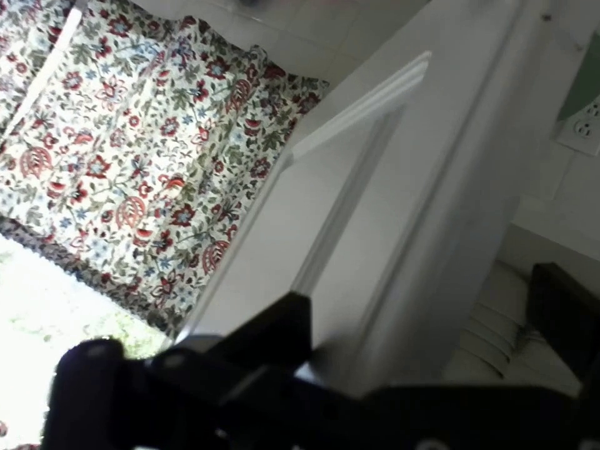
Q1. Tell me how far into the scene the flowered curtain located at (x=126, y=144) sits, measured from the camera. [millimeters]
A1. 820

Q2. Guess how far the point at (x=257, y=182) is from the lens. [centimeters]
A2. 77

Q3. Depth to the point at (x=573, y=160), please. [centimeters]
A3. 74

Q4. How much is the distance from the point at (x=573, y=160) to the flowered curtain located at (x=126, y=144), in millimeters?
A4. 763

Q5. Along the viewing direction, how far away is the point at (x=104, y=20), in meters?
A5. 0.89

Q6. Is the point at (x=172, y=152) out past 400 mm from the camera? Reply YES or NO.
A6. YES

